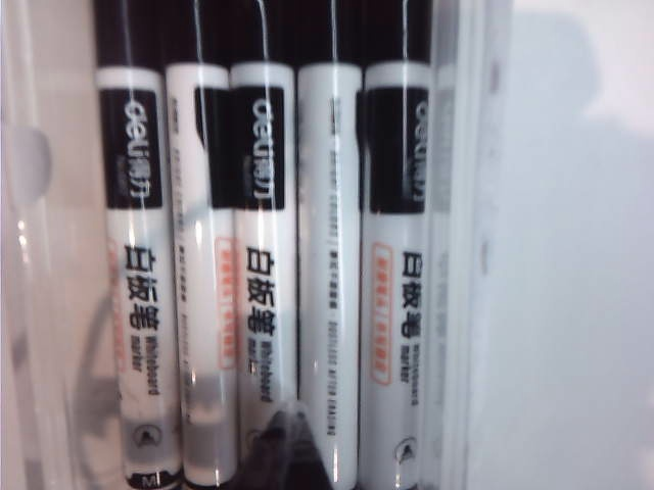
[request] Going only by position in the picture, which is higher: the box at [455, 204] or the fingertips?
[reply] the box at [455, 204]
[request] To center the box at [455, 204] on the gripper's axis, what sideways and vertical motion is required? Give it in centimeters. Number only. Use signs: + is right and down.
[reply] [3.6, -3.3]
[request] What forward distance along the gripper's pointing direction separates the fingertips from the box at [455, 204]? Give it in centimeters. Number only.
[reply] 3.5
